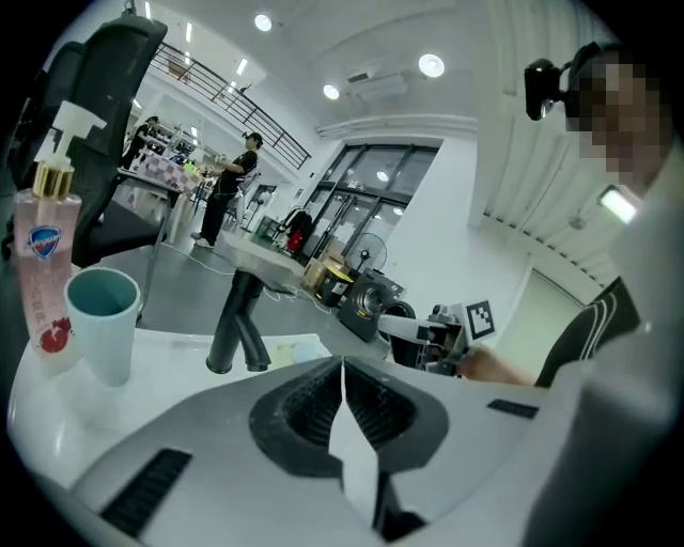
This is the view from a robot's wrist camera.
Estimate the distance between the camera and the faucet at column 237, row 326. Use a full sentence. Answer: The faucet at column 237, row 326 has a depth from the camera of 19 cm.
So how far away from us is the point at column 288, row 350 in this picture? Use a full sentence. Answer: In camera coordinates, the point at column 288, row 350 has a depth of 39 cm.
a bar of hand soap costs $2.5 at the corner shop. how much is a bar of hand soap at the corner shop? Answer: a bar of hand soap costs $2.5 there.
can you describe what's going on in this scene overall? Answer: it's a wide fisheye view of a big white indoor space, with a gripper close to the camera and a white sink with a black faucet just past it. a soap bottle and a light blue cup sit on the left, and someone wearing head-mounted gear is on the right with their face blurred out. farther back there's a person in dark clothes standing near a table, plus a fan, some boxes and a washing machine.
What's the distance to the spot at column 276, row 156 from the camera position? Use a full sentence. Answer: The distance from the camera to the spot at column 276, row 156 comes out to 497 cm.
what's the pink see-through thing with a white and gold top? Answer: a pump soap bottle
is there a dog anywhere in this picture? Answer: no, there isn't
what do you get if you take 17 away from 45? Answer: 28
Determine the additional camera distance of the spot at column 245, row 228 over the spot at column 223, row 298. Use a full sentence. Answer: Relative to the camera, the spot at column 245, row 228 is deeper than the spot at column 223, row 298 by 417 cm.
